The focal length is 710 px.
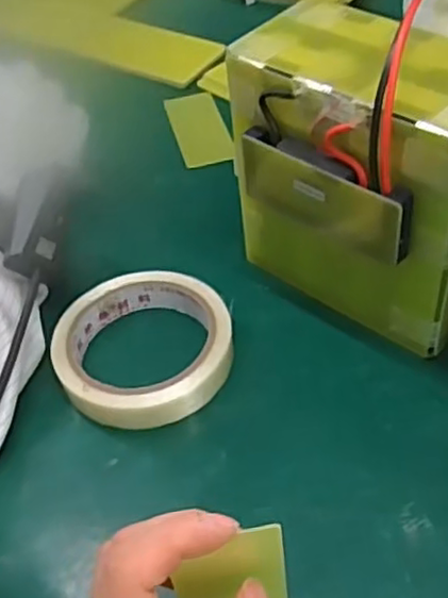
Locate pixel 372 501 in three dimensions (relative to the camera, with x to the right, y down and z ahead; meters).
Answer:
(0.072, 0.098, 0.337)

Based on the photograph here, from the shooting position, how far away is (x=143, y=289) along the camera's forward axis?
43.1 cm

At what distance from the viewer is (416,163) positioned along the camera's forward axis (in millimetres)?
313

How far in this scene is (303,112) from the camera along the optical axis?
33.8 centimetres

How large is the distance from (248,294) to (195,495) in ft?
0.451

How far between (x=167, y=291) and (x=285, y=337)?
0.076 metres

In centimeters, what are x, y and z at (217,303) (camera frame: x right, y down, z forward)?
(-0.3, 0.3, 40.9)

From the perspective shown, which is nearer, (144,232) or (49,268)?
(49,268)

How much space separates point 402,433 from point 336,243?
105 mm

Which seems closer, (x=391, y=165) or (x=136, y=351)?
(x=391, y=165)

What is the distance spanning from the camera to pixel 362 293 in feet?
1.291

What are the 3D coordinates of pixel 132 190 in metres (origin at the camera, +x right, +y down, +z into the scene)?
(-0.066, -0.078, 0.518)

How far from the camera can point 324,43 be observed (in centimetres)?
35.0

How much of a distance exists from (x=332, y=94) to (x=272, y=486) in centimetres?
18.8

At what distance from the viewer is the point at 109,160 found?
0.543 metres

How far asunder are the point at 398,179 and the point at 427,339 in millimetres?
102

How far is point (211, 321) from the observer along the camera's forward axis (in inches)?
15.85

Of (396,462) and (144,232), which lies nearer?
(396,462)

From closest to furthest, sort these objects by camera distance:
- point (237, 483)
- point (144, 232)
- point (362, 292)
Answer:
point (237, 483)
point (362, 292)
point (144, 232)

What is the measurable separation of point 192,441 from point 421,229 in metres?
0.159

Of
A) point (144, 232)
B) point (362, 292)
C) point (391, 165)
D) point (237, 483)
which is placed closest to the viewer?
point (391, 165)

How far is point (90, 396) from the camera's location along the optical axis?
0.378 meters

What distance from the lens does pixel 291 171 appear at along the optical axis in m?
0.354
